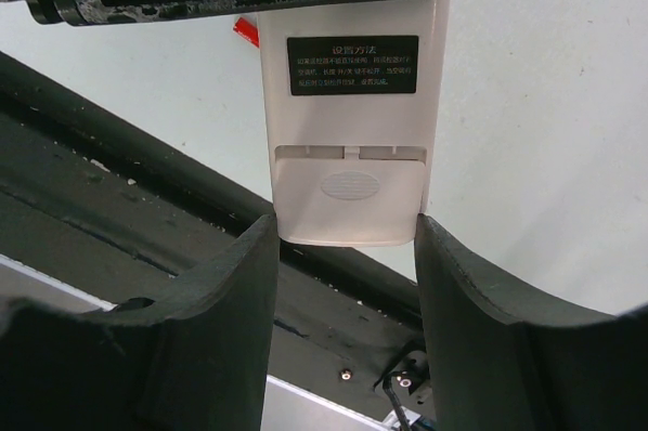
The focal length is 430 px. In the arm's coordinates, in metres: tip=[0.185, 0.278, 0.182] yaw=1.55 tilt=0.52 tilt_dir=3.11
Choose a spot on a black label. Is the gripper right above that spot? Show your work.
Black label: pixel (354, 65)
Where the gripper would land: (348, 222)
Error right in the picture ≈ 0.003 m
Error up in the picture ≈ 0.054 m
Picture right, in the arm's axes = (cos(yaw), sin(yaw)) = (cos(1.55), sin(1.55)) = (0.021, 1.000)
Picture up, in the arm's axes = (-sin(yaw), cos(yaw)) = (-1.000, 0.021)
Move = error right × picture right + error up × picture up = 0.003 × (0.021, 1.000) + 0.054 × (-1.000, 0.021) = (-0.054, 0.004) m
Target = tip + move = (0.185, 0.278) + (-0.054, 0.004) = (0.131, 0.282) m
Distance to move = √((-0.054)² + 0.004²) = 0.054 m
Lined up (within 0.02 m)? 0.054 ≥ 0.02, so no
